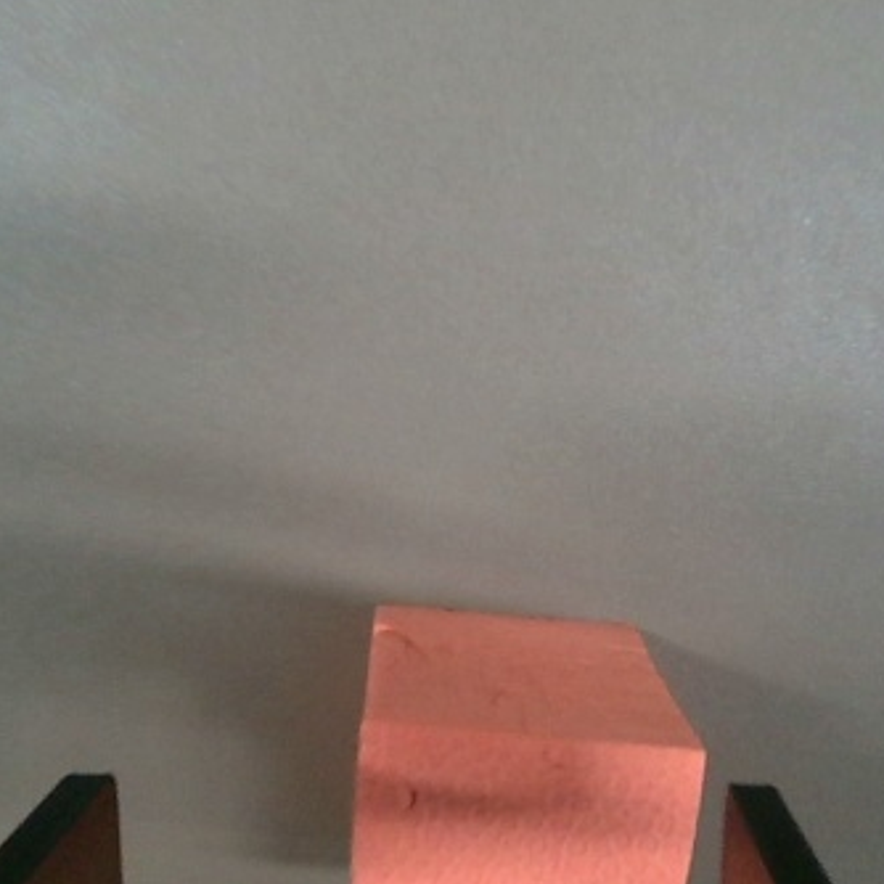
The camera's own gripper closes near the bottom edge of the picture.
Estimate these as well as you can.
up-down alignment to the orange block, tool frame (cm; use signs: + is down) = 0.7
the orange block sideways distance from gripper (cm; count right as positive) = 1.6
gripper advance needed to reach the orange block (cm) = 0.5
